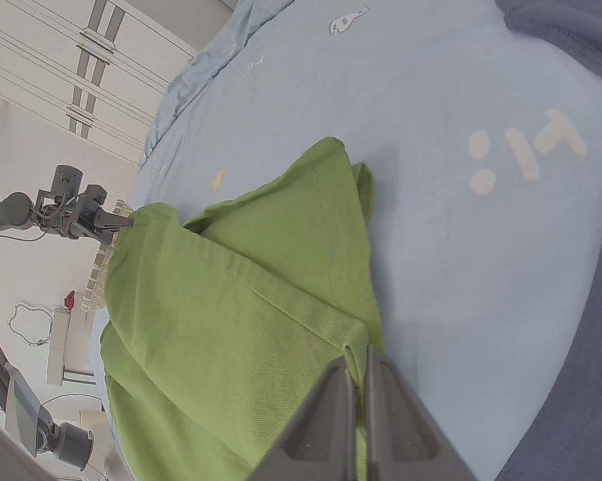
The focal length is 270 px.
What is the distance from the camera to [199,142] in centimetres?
45.6

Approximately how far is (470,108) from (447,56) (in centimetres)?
5.0

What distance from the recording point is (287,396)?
0.110 m

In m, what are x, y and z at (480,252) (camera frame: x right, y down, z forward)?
(0.068, 0.005, 0.087)

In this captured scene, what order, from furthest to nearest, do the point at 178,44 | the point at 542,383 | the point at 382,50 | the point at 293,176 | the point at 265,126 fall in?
the point at 178,44, the point at 265,126, the point at 382,50, the point at 293,176, the point at 542,383

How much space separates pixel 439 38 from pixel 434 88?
0.050m

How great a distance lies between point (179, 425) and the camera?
0.183 meters

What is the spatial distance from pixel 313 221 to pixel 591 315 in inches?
4.75

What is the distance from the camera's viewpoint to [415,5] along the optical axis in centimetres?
15.9

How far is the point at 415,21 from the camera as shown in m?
0.153

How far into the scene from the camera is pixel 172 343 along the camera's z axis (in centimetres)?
19.3

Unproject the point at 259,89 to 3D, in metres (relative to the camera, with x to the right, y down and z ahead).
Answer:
(-0.062, -0.202, 0.331)

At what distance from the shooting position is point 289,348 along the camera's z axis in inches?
4.66

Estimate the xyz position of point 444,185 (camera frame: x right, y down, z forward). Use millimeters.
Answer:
(63, -24, 106)

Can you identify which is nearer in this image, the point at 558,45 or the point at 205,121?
the point at 558,45

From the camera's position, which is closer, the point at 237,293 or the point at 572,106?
the point at 572,106

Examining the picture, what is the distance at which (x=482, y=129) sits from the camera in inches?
3.83

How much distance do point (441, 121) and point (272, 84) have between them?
253 millimetres

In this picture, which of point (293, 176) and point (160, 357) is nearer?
point (293, 176)

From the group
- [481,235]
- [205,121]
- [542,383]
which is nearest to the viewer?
[542,383]

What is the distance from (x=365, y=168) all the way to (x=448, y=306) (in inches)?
3.06

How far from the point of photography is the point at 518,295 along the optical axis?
7.3 cm

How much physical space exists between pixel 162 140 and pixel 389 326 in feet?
3.625
